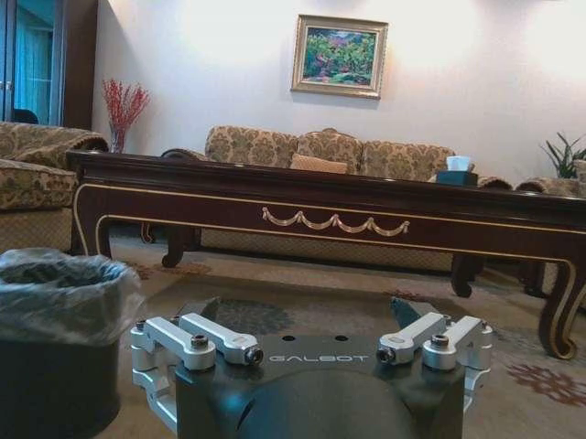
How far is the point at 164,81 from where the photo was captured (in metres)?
3.227

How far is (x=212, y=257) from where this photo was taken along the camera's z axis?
224.1 centimetres

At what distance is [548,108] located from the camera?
3103 mm

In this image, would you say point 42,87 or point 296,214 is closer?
point 296,214

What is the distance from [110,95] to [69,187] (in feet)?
5.807

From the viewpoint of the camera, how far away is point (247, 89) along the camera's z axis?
3.206m

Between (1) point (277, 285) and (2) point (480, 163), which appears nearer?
(1) point (277, 285)

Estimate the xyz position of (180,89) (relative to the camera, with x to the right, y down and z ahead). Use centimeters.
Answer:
(-98.1, -120.8, 322.6)

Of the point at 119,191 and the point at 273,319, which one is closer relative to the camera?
the point at 119,191

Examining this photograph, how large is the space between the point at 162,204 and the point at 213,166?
0.219 metres

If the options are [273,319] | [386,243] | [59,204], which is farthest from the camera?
[59,204]

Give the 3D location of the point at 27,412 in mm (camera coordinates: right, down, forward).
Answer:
(-393, 287, 534)

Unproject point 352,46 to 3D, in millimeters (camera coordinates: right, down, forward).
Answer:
(559, -1552, 3132)

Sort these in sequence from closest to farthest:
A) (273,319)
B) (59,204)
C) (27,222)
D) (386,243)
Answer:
(386,243), (273,319), (27,222), (59,204)

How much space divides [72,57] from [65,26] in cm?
22.6

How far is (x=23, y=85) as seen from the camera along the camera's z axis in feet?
9.642

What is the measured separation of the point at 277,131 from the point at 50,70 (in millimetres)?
1936

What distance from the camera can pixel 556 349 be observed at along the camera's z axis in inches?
44.45

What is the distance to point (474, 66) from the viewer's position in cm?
310.6

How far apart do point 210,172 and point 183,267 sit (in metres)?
0.933

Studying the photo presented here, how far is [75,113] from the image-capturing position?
3.038 m

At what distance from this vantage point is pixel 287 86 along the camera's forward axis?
3.191m

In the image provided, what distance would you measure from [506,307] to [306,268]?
1.064 meters
